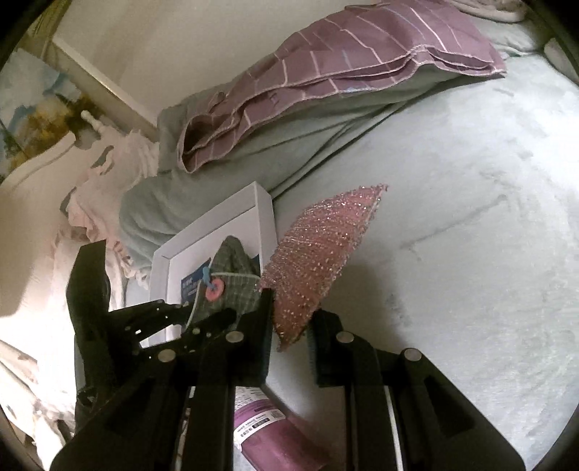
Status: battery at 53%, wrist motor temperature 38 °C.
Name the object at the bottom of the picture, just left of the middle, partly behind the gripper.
A purple cylindrical container

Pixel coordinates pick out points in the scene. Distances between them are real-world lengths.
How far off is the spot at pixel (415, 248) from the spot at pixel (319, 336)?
Somewhere around 142 mm.

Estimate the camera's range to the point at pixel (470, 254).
Approximately 139 mm.

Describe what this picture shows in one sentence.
A black robotic gripper holds a sparkly pink item above a pale bed, with a white open box, folded fabrics and a purple cylindrical container nearby.

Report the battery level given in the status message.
53%

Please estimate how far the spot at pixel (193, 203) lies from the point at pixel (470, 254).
Roughly 381 mm.

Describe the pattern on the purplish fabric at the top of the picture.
It has thin, light-coloured stripes.

